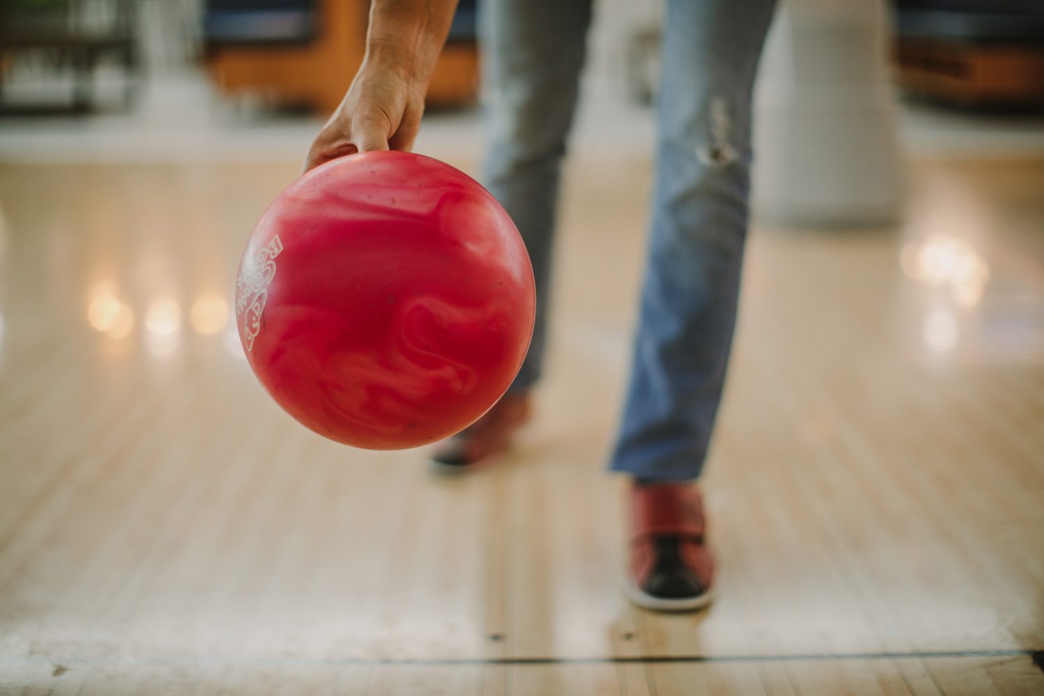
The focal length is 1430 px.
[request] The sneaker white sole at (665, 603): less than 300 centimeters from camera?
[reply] yes
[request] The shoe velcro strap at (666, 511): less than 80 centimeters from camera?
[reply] no
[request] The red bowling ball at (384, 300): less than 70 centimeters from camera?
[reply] no
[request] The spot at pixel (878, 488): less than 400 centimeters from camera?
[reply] yes
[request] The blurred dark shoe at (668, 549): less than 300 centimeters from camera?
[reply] yes
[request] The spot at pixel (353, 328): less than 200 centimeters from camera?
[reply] yes
